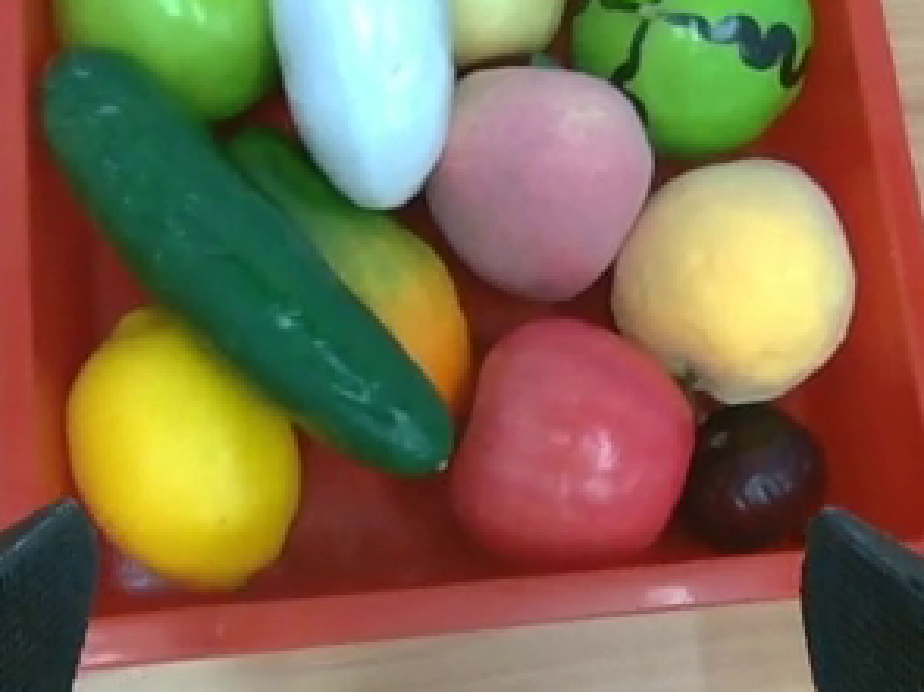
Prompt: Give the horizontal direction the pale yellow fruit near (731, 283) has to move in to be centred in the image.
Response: left

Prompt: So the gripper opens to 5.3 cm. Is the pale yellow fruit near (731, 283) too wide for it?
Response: yes

